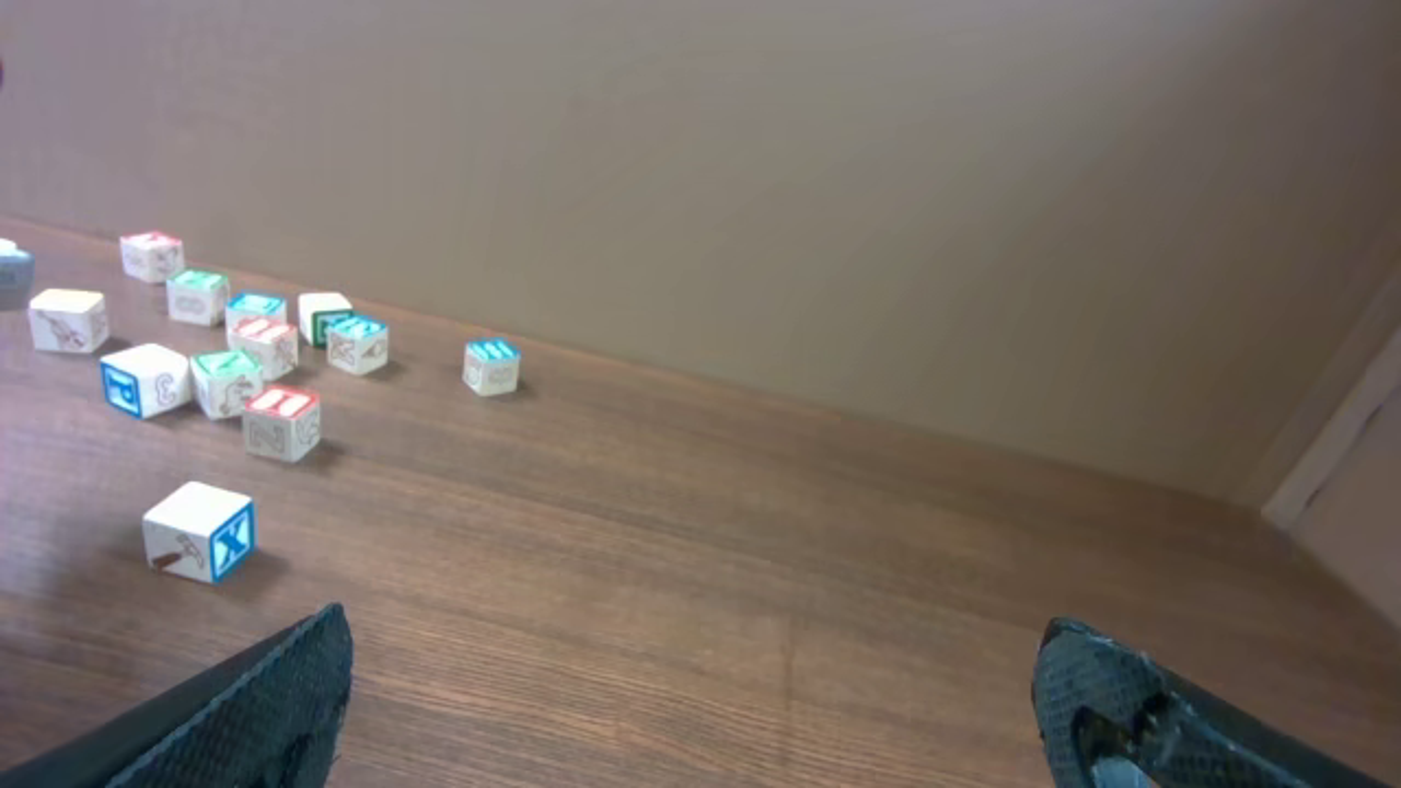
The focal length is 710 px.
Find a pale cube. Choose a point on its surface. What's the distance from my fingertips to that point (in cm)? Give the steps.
Where the fingertips would meet: at (692, 652), depth ≈ 9.5 cm
Pale cube: at (202, 524), depth ≈ 30.4 cm
Forward = object depth - fingertip depth = 30.4 - 9.5 = 20.9 cm
Right of the fingertips ≈ -21.2 cm
Down from the fingertips ≈ 2.2 cm
Distance = √(forward² + right² + down²) = √(20.9² + (-21.2)² + 2.2²) = 29.9 cm
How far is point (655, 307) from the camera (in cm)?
62.4
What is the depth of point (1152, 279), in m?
0.590
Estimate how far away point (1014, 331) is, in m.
0.615
